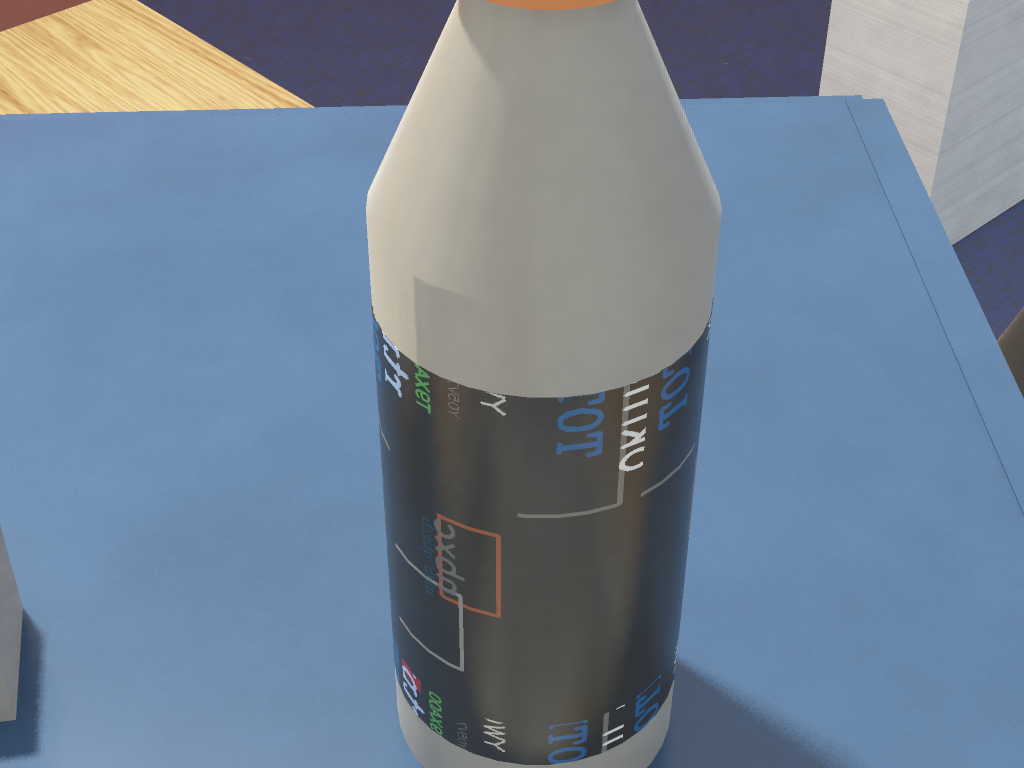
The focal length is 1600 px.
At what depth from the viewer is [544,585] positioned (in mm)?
272

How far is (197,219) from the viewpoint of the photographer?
1.555 ft

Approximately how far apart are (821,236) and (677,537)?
0.206 meters

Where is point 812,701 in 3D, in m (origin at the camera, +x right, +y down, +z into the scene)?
(0.063, 0.066, 0.334)

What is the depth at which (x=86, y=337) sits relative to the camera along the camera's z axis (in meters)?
0.429

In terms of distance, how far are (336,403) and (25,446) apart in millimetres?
77

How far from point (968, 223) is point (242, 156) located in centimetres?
203.5

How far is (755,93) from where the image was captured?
2740 mm

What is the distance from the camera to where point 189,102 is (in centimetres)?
119.5

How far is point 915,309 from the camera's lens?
17.35 inches

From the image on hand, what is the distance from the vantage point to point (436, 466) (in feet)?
0.862

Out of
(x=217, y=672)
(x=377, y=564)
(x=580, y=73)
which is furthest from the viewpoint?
(x=377, y=564)

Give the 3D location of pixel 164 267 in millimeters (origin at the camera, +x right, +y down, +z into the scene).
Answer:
(-98, -33, 455)

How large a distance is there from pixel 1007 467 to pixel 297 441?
6.84 inches

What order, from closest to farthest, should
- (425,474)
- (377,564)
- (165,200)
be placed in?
(425,474) → (377,564) → (165,200)

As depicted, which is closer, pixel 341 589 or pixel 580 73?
pixel 580 73

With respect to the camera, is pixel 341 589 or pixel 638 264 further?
pixel 341 589

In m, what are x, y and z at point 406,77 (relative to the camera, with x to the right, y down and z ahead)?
(-0.183, -0.531, 2.779)

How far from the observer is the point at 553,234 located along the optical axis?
23.2cm

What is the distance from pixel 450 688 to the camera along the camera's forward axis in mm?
296

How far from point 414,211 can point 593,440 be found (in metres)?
0.046

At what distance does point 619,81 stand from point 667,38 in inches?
107.93

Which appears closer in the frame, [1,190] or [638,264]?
[638,264]
